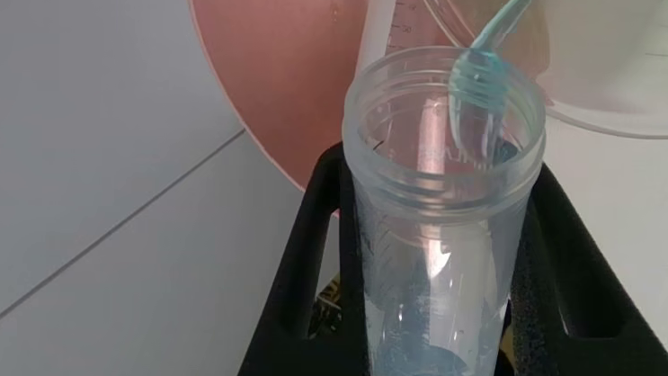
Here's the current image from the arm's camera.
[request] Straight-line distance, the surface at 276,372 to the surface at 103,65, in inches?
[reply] 10.5 inches
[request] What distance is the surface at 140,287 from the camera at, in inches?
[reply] 17.3 inches
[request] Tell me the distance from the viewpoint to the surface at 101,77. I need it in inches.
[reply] 12.1 inches
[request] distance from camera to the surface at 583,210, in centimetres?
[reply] 27.1 centimetres
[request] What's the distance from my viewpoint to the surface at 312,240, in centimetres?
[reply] 10.0 centimetres
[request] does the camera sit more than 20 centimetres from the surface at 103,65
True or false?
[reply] true
